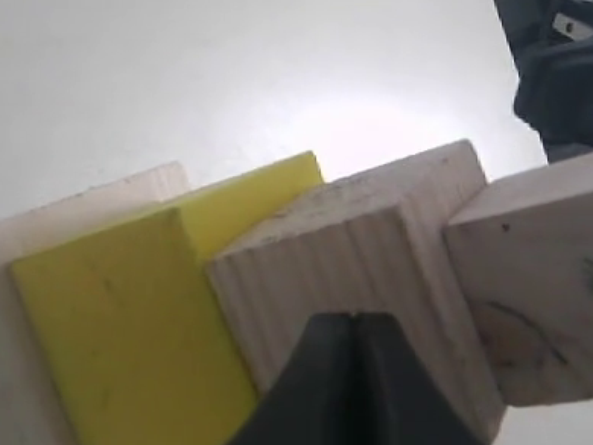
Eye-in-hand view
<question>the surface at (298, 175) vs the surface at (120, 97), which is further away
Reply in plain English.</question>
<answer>Looks like the surface at (120, 97).</answer>
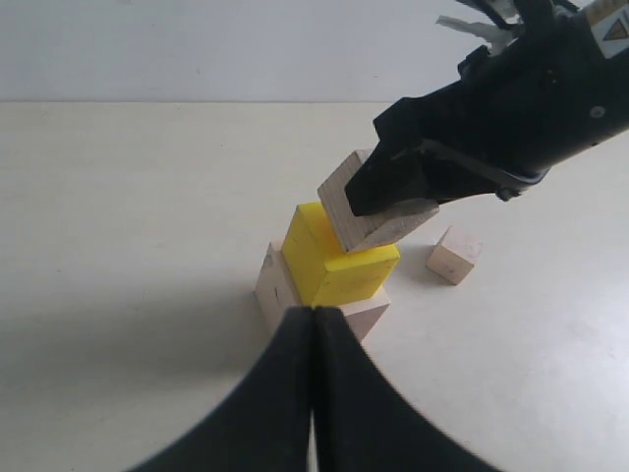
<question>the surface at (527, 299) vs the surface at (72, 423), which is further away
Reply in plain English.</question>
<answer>Looks like the surface at (527, 299).</answer>
